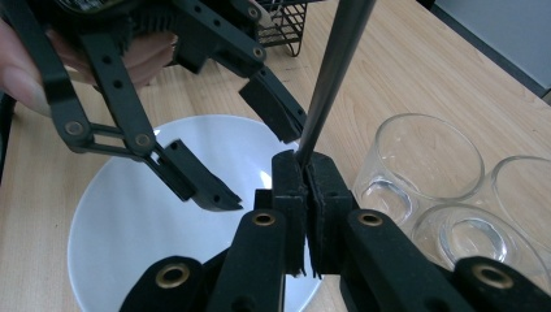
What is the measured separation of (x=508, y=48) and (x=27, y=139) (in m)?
1.738

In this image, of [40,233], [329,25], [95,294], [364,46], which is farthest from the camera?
[329,25]

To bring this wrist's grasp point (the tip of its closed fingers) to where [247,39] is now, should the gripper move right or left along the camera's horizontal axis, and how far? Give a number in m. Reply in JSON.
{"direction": "left", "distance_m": 0.022}

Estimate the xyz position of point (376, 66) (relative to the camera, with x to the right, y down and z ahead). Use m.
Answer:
(0.137, -0.120, 0.376)

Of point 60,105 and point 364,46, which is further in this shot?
point 364,46

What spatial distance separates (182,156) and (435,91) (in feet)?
1.144

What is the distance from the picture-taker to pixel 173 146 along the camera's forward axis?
4.51 inches

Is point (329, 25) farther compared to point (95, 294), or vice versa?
point (329, 25)

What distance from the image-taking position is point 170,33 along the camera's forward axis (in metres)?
0.155

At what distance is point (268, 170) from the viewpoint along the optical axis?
10.34 inches

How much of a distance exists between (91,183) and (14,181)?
89 millimetres

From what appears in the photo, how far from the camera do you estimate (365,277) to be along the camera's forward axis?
60 mm

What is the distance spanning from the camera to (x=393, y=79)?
0.362 meters

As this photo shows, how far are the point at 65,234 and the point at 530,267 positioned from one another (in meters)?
0.323

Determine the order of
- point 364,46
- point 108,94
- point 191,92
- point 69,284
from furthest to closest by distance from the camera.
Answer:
point 364,46 > point 191,92 > point 69,284 > point 108,94

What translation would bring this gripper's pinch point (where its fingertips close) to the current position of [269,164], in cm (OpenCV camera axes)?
(-1.3, -0.1, 15.3)

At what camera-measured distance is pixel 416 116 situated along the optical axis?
0.690 feet

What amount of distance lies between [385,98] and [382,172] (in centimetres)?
18.3

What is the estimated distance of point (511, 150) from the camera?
30.4 centimetres

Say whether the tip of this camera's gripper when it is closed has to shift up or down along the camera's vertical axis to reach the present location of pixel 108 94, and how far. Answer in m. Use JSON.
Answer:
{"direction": "up", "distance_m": 0.032}

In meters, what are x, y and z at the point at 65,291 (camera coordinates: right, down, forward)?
(-0.154, 0.100, 0.206)

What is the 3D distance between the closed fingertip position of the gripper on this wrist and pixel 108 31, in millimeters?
97

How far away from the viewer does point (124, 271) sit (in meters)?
0.206

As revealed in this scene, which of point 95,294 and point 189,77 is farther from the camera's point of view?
point 189,77

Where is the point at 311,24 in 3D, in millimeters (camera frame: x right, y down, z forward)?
(57, -202, 429)

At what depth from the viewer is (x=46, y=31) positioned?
105 millimetres

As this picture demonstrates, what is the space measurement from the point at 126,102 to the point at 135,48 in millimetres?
51
